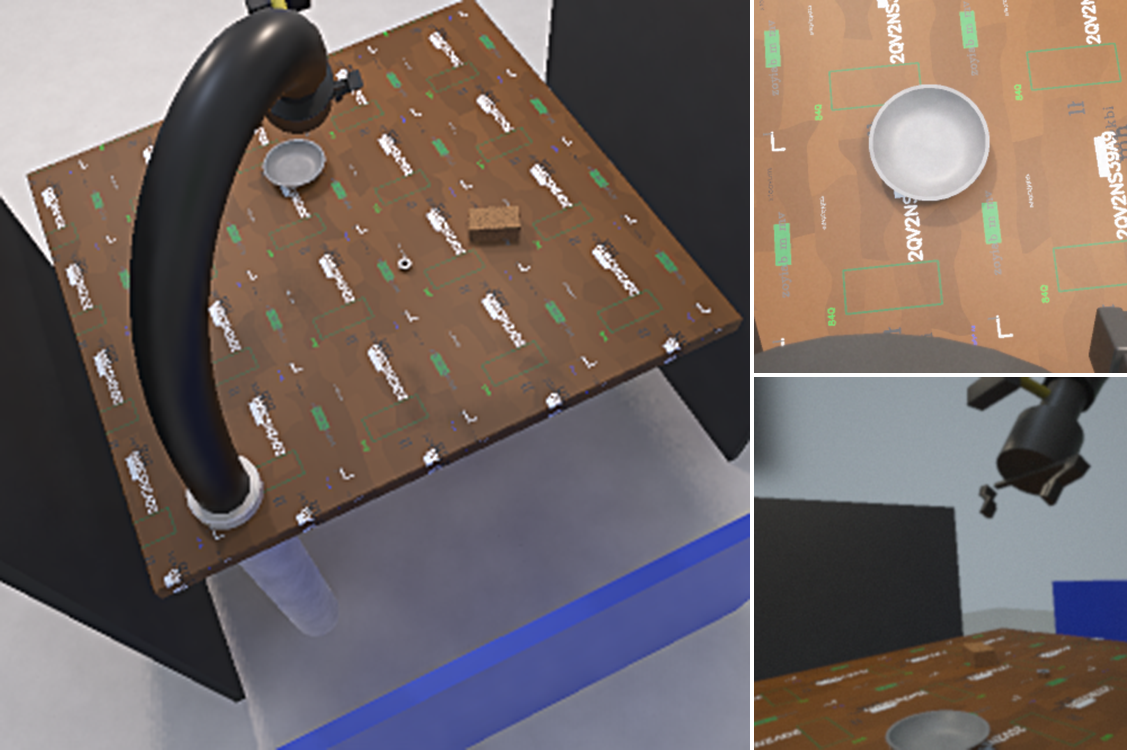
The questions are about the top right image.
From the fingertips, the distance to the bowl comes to 25.6 centimetres.
